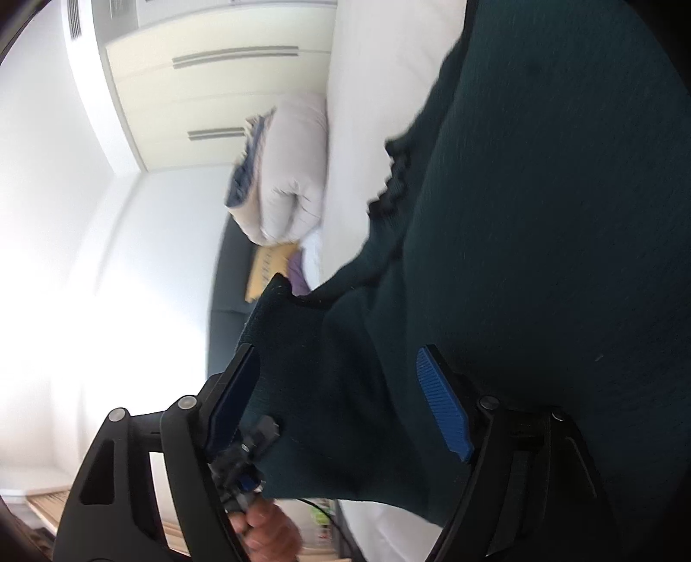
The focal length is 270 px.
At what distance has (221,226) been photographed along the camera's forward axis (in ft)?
7.203

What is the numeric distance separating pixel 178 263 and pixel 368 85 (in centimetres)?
217.8

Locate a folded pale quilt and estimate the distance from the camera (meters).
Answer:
[293,173], 1.048 meters

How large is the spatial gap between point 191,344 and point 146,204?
1.564 meters

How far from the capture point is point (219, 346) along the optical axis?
5.667ft

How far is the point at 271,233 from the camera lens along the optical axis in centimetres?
134.8

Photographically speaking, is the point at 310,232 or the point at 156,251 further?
the point at 156,251

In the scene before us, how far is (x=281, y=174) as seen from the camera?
1042 mm

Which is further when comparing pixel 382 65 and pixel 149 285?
pixel 149 285

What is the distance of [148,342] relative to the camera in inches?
65.28

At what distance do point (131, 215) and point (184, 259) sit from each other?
2.915 feet

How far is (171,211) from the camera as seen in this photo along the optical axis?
213.6 centimetres

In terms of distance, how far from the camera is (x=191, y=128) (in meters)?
1.913

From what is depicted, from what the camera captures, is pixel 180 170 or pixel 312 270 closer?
pixel 312 270

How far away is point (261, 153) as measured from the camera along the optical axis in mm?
1115

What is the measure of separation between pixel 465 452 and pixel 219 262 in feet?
7.045

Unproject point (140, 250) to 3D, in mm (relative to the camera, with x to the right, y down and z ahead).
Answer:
(-1828, -307, 1912)

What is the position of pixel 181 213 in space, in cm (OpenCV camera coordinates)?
(-153.0, -66.7, 215.5)

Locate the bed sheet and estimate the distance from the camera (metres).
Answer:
(367, 86), 0.347 metres
